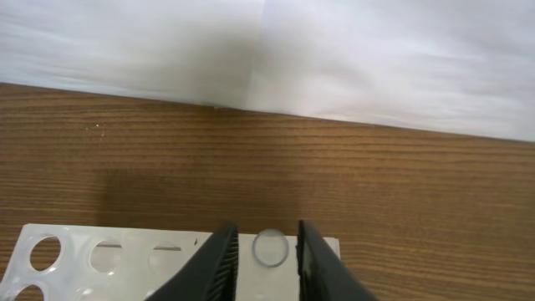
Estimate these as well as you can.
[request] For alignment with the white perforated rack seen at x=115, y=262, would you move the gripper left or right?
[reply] The side of the gripper that the white perforated rack is on is the left.
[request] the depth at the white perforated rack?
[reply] Measured from the camera, the white perforated rack is 0.150 meters away.
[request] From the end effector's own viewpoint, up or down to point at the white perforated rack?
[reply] To line up on the white perforated rack, the camera view shows the gripper should go down.
